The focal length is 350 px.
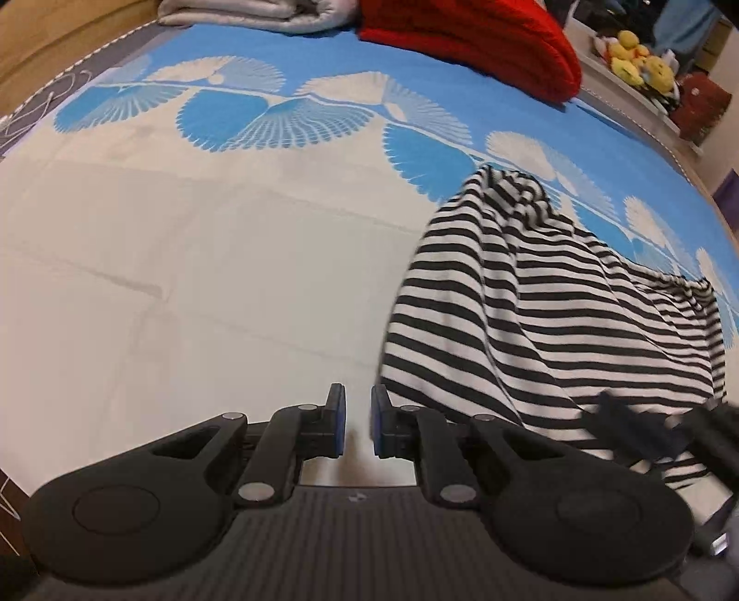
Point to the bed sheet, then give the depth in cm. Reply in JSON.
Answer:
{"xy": [184, 277], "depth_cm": 25.1}

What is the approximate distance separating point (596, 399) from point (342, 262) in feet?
0.77

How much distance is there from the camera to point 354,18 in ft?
1.99

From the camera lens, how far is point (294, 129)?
374mm

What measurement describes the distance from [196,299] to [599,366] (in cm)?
32.3

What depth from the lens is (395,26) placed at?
1.937 feet

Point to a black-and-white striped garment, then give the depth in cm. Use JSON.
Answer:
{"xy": [531, 300], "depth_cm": 26.6}

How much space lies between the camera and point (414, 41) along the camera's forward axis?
61.1cm

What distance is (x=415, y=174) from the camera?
0.37 m

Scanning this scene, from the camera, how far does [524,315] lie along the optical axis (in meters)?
0.26

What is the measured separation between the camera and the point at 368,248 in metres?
0.30

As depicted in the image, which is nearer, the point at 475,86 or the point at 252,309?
the point at 252,309

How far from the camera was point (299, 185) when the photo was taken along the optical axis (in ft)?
1.06

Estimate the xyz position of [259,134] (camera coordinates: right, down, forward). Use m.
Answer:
(-0.121, -0.206, 0.359)

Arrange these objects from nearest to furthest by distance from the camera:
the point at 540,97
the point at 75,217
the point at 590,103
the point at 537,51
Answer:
the point at 75,217 < the point at 537,51 < the point at 540,97 < the point at 590,103

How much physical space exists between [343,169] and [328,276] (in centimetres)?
14.2

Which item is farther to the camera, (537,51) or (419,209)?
(537,51)

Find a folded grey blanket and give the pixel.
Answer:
(258, 13)

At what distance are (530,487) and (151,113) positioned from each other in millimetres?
545

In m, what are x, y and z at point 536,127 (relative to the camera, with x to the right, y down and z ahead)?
(0.353, -0.361, 0.552)
